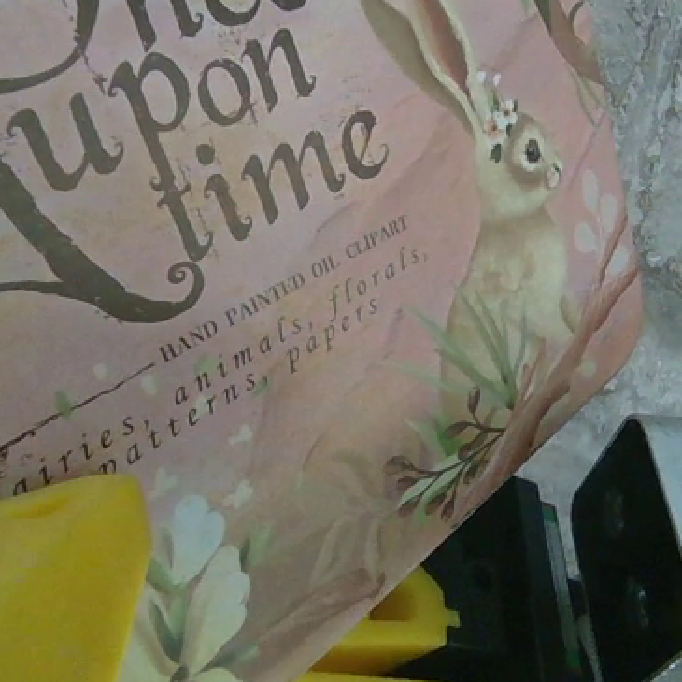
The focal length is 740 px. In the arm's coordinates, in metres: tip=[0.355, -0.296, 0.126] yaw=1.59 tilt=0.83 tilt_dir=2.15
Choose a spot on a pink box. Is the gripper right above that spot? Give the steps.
Pink box: pixel (180, 163)
Where the gripper would land: (306, 464)
Gap right in the image ≈ -0.020 m
Gap up in the image ≈ 0.045 m
Image right, in the arm's axes = (cos(yaw), sin(yaw)) = (cos(1.59), sin(1.59)) = (-0.019, 1.000)
Image up, in the arm's axes = (-sin(yaw), cos(yaw)) = (-1.000, -0.019)
Move = gap right · image right + gap up · image up = -0.020 · (-0.019, 1.000) + 0.045 · (-1.000, -0.019) = (-0.045, -0.021) m
Goal = tip + move = (0.355, -0.296) + (-0.045, -0.021) = (0.310, -0.317) m
Distance to move = √((-0.045)² + (-0.021)²) = 0.050 m
Lined up (within 0.02 m)? 0.050 ≥ 0.02, so no
